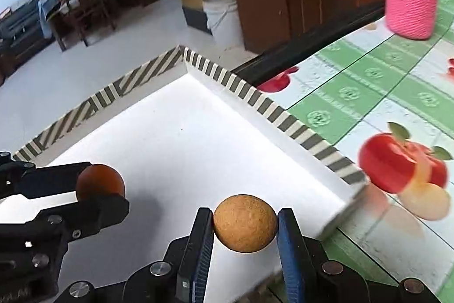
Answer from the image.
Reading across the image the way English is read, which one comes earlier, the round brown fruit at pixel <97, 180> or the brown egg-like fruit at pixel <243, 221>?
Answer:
the round brown fruit
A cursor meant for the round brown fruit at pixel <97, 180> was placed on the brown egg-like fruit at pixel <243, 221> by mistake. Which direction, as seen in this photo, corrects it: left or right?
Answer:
left
